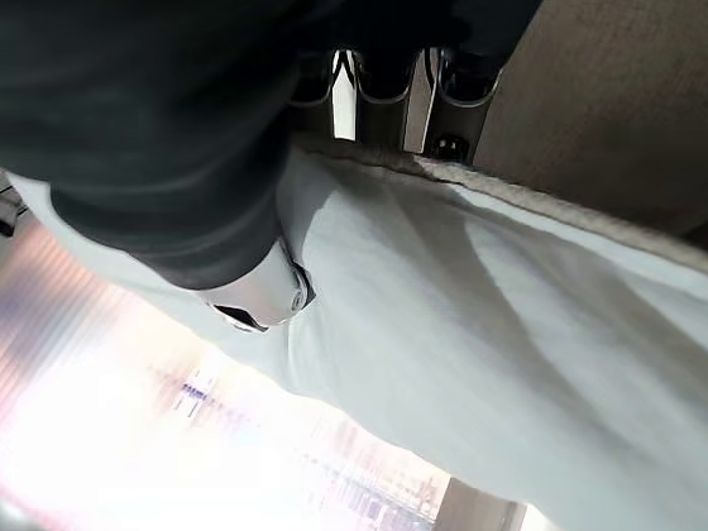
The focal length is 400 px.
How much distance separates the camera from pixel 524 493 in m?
0.119

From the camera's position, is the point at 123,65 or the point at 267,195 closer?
the point at 123,65

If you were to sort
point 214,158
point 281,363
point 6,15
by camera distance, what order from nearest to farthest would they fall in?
point 6,15 < point 214,158 < point 281,363

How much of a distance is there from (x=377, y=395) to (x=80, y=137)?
0.102 meters

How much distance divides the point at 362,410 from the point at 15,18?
5.12 inches

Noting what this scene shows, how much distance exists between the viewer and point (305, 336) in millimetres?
133

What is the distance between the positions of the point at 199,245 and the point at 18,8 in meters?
0.049

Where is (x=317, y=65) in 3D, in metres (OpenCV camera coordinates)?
(-0.010, -0.052, 0.106)

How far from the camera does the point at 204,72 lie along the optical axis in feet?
0.216

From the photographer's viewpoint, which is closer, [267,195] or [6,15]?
[6,15]

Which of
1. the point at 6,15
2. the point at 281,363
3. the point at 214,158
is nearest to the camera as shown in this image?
the point at 6,15

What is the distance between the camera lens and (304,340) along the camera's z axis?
0.135 m

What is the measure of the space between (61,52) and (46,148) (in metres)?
0.020

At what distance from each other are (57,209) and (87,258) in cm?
6.1

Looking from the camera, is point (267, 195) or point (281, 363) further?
point (281, 363)

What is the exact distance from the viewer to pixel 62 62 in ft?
0.181

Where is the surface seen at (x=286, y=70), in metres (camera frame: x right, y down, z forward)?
(-0.013, -0.037, 0.078)

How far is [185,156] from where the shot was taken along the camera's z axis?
2.78 inches

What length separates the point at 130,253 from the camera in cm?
8.9

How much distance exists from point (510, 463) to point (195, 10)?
0.126 metres

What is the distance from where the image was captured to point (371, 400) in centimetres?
13.0

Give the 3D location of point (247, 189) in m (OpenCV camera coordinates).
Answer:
(-0.023, -0.017, 0.086)

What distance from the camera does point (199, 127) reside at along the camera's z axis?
6.9 centimetres
